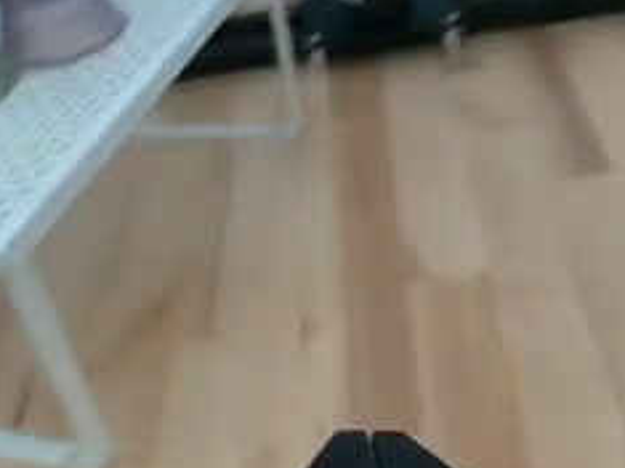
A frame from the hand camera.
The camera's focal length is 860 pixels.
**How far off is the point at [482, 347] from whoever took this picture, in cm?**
Close to 43 cm.

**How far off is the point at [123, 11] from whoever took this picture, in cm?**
Close to 50 cm.

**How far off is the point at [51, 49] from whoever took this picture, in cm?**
Close to 46 cm.

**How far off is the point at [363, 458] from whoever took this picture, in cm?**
Close to 9 cm.

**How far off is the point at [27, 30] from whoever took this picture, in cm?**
Close to 46 cm.

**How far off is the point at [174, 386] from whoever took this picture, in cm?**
Close to 45 cm.

